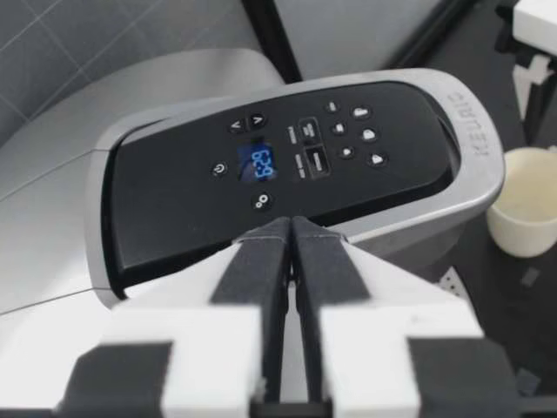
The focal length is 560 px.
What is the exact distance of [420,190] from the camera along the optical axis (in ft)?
0.862

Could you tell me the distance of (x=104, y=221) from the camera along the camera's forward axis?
28.5 centimetres

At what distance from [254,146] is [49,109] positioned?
179 millimetres

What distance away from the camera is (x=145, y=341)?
0.201ft

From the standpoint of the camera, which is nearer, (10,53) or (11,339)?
(11,339)

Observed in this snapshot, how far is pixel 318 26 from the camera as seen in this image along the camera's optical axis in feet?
1.759

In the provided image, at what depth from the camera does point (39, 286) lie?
284 mm

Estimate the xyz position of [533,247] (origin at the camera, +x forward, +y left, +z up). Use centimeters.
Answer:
(47.6, -20.4, -3.6)

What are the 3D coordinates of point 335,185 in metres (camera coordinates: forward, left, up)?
(0.266, -0.019, 0.009)

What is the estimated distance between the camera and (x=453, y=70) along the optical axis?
0.632 m

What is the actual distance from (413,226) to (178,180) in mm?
120

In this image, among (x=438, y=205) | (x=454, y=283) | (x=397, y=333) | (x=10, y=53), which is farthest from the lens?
(x=454, y=283)

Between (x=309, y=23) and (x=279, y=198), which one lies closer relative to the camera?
(x=279, y=198)

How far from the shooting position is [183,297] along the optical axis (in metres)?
0.072

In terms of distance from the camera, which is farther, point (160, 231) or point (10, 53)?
point (10, 53)

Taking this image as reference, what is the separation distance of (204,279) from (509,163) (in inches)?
17.22

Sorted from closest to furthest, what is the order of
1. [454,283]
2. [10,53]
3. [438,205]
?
[438,205] < [10,53] < [454,283]

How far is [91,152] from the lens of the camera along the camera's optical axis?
31.9 cm

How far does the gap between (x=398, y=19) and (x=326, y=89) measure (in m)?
0.374

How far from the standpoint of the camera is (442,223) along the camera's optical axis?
0.264 metres

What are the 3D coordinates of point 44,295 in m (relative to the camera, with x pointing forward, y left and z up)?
(0.280, 0.127, -0.046)

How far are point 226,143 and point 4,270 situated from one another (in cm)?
13.8

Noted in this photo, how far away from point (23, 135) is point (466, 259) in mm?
384
